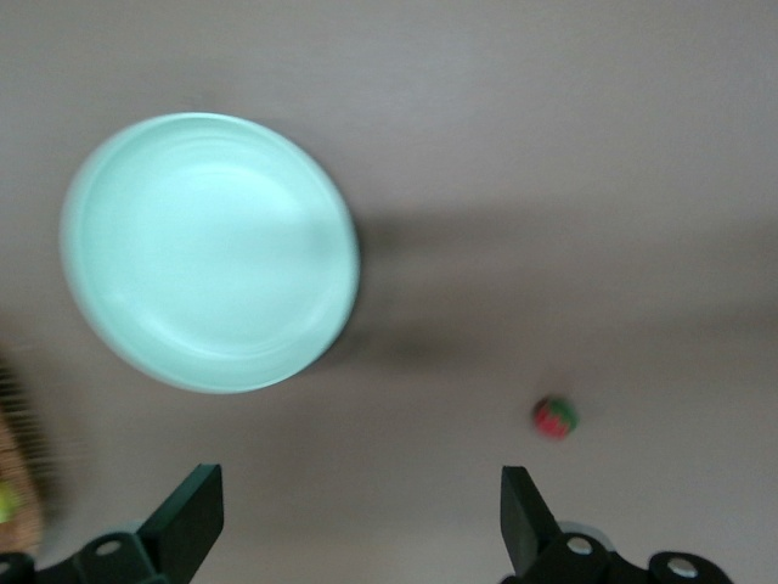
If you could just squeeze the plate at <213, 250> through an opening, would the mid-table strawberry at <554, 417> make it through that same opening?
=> yes
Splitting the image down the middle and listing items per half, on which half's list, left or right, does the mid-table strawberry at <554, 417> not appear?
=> left
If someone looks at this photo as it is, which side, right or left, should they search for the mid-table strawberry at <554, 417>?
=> right
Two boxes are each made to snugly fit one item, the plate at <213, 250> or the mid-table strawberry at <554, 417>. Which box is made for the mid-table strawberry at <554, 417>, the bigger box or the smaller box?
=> the smaller box
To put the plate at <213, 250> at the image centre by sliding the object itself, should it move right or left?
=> right
